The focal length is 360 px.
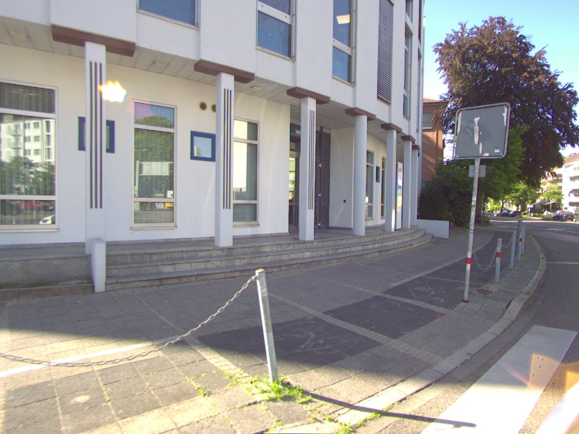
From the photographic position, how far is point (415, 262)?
359 inches

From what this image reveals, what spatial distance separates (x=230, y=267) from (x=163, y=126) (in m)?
3.57

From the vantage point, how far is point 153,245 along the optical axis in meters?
7.44

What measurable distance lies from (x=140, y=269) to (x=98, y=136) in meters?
2.30

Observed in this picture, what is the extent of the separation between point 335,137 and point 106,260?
9619 mm

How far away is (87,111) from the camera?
19.8ft

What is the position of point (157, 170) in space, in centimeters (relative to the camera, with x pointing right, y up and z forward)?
(-299, 102, 814)

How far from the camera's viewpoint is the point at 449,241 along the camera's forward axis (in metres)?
15.1

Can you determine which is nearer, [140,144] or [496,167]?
[140,144]

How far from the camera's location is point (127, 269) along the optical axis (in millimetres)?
6102

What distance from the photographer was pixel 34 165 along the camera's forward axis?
275 inches

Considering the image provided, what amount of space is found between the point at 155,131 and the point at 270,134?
305 cm

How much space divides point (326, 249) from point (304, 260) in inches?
45.6

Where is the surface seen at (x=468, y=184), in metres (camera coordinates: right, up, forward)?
(11.40, 1.97, 22.73)

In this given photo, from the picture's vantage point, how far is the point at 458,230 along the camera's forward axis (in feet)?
71.1

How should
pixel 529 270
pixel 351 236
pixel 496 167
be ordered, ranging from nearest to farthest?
pixel 529 270 → pixel 351 236 → pixel 496 167

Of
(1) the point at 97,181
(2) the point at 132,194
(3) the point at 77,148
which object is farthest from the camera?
(2) the point at 132,194

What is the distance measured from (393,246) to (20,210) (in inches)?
359

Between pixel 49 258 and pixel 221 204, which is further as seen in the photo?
pixel 221 204

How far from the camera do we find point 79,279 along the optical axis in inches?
231

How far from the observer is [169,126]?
827 centimetres

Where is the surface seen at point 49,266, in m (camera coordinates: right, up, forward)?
(-3.83, -0.76, 5.77)
